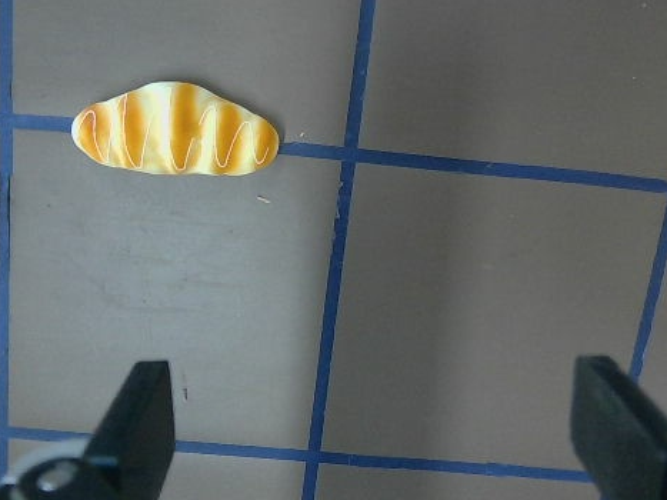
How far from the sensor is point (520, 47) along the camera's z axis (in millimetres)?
450

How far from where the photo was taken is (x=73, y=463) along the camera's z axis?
0.103 metres

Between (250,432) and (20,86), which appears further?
(250,432)

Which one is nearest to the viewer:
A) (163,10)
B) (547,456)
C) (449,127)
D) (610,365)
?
(610,365)

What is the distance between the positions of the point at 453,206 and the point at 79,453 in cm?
39.5

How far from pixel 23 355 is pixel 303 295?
0.212 m

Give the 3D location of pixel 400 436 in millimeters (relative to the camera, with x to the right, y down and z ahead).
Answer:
(52, 144, 527)

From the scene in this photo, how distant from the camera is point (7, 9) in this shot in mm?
429

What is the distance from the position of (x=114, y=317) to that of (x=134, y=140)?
0.142 metres

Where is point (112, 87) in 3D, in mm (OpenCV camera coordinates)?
(-150, -110, 446)

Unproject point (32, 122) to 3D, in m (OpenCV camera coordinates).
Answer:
(-0.206, -0.087, 0.450)

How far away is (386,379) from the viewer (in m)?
0.513

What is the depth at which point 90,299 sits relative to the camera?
1.595 feet

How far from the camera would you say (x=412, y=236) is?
0.483 metres

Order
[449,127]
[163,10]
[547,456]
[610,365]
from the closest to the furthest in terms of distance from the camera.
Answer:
[610,365] < [163,10] < [449,127] < [547,456]

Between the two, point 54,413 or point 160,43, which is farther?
point 54,413

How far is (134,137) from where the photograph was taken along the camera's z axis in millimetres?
423

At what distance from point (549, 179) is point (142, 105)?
284 mm

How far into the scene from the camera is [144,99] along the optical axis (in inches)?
16.68

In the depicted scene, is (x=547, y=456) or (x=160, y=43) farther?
(x=547, y=456)

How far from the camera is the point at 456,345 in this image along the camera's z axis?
0.508 metres

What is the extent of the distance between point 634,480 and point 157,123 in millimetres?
365

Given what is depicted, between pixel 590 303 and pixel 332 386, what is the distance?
7.98 inches
